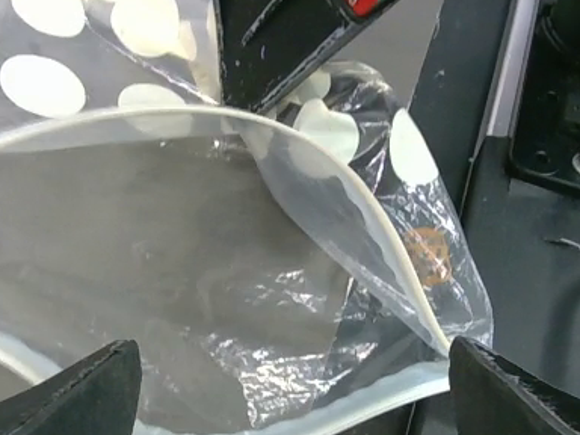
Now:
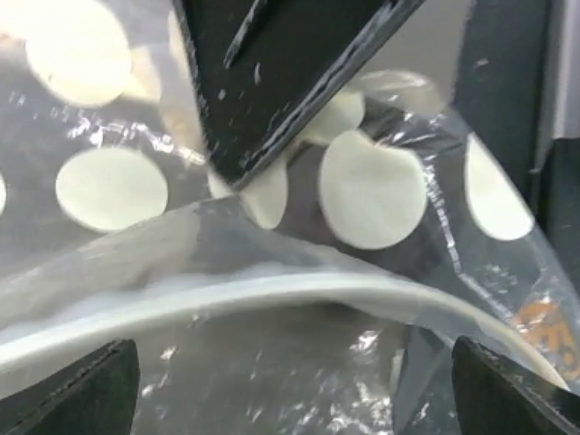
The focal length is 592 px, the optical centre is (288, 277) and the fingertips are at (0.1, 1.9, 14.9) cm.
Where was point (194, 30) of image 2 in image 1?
[224, 18]
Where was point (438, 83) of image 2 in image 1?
[386, 76]
